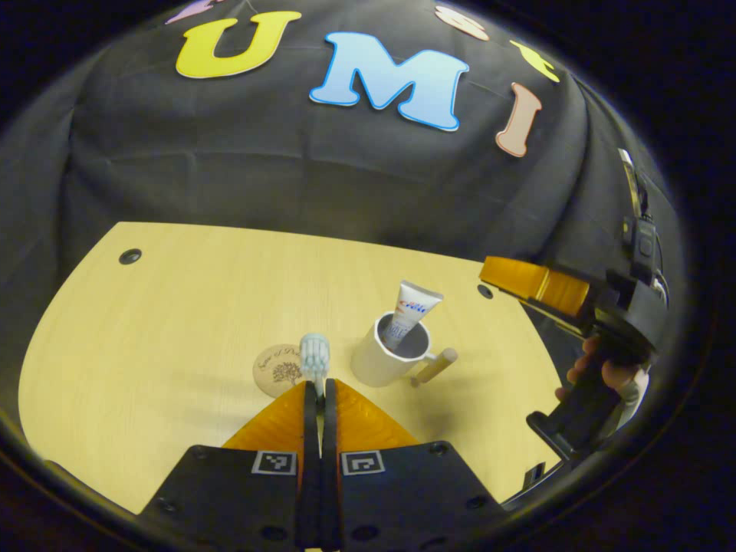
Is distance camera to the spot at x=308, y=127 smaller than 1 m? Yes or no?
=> yes
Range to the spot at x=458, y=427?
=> about 0.350 m
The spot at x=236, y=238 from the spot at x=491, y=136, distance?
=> about 0.909 m
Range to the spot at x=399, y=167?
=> about 0.677 m
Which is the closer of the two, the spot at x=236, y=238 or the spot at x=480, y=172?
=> the spot at x=236, y=238
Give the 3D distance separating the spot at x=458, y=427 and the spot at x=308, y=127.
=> about 0.882 m
